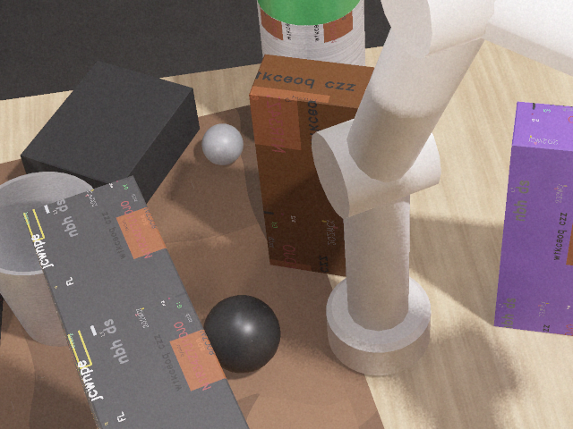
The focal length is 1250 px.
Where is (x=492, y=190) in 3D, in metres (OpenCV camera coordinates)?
(0.157, -0.018, 0.948)

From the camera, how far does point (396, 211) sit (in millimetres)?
741

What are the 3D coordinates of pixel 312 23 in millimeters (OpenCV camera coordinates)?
(18, -132, 857)

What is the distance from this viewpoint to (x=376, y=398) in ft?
2.74

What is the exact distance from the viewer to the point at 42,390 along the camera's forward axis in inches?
33.69

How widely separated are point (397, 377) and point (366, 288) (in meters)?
0.08

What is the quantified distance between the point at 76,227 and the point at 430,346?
1.154 ft

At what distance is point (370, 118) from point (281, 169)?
0.627 feet

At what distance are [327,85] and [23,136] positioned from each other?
0.34 metres

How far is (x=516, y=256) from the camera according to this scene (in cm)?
80.4

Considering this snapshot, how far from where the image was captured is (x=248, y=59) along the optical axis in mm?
2279

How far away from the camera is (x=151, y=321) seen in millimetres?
542

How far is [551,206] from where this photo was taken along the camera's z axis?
2.498ft

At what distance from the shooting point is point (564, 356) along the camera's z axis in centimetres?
84.6

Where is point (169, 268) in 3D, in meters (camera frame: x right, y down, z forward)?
(-0.053, 0.024, 0.560)

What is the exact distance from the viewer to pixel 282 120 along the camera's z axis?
0.79 m

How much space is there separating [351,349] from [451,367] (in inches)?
2.88

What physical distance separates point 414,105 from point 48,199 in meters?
0.35
